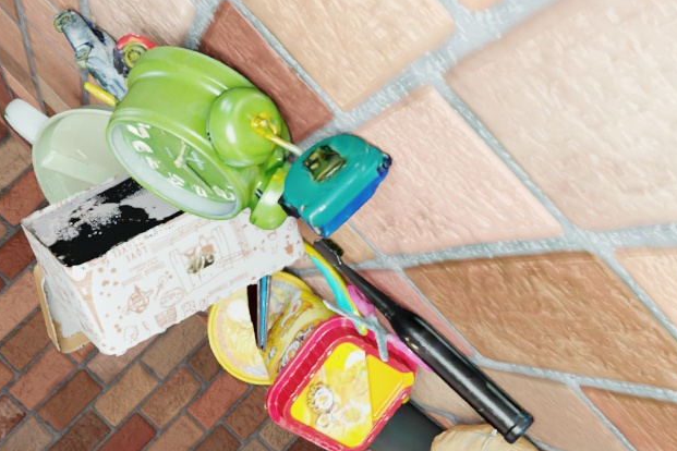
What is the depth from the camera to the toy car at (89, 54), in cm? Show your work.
Edge pixels: (67, 9), (119, 101)
Real size parallel to the image plane ≈ 8.8 cm
Apparent size = √((119 − 67)² + (101 − 9)²) = 106 px
Focal length ≈ 1000 px
Depth = focal length × real size / apparent size = 1000 × 8.8 / 106 = 83.0 cm
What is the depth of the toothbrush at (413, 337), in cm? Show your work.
Edge pixels: (317, 241), (523, 432)
Real size parallel to the image plane ≈ 21.2 cm
Apparent size = √((523 − 317)² + (432 − 241)²) = 281 px
Depth = focal length × real size / apparent size = 1000 × 21.2 / 281 = 75.4 cm
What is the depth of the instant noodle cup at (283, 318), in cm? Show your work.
Edge pixels: (299, 278), (222, 367)
Real size parallel to the image plane ≈ 12.5 cm
Apparent size = √((299 − 222)² + (367 − 278)²) = 118 px
Depth = focal length × real size / apparent size = 1000 × 12.5 / 118 = 105.9 cm
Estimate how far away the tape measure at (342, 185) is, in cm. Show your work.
Edge pixels: (362, 138), (302, 220)
Real size parallel to the image plane ≈ 5.5 cm
Apparent size = √((362 − 302)² + (220 − 138)²) = 102 px
Depth = focal length × real size / apparent size = 1000 × 5.5 / 102 = 53.9 cm
